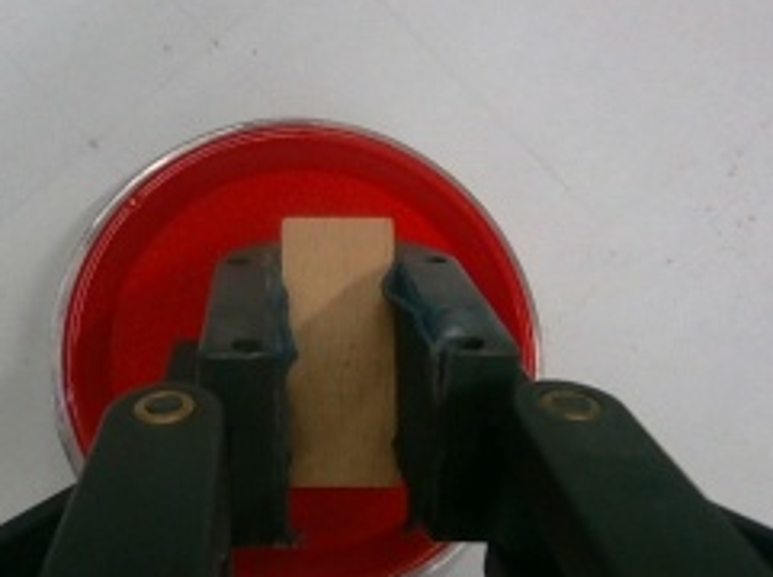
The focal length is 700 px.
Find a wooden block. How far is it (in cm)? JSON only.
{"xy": [335, 248], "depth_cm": 9.8}
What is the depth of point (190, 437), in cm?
7.2
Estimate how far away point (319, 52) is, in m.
0.132
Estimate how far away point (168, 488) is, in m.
0.065
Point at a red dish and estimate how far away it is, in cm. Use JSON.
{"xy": [267, 171], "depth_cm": 11.5}
